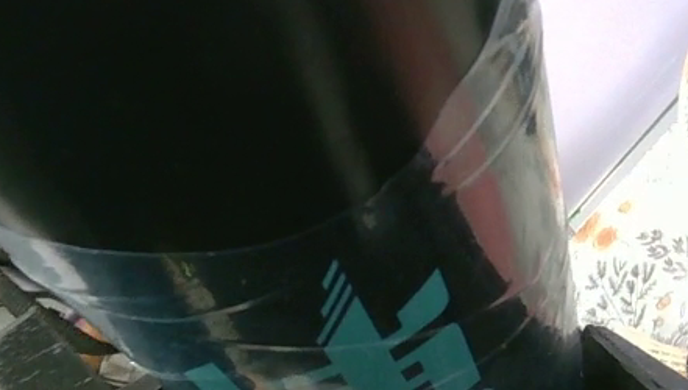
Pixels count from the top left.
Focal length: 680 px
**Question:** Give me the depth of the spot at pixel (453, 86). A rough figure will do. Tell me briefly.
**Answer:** I'd estimate 6cm.

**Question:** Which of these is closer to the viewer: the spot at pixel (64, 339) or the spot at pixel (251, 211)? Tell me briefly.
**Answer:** I'd say the spot at pixel (251, 211).

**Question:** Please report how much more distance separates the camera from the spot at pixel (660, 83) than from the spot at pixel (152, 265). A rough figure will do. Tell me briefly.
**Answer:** The gap is 69cm.

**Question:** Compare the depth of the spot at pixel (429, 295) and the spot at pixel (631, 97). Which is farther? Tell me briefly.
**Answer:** It would be the spot at pixel (631, 97).

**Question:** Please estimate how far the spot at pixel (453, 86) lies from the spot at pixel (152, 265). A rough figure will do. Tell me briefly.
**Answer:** About 3cm apart.

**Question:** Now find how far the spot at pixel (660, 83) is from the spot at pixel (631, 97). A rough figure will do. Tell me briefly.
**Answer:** That's roughly 4cm.

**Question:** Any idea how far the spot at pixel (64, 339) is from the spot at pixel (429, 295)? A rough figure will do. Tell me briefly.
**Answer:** It comes to 16cm.

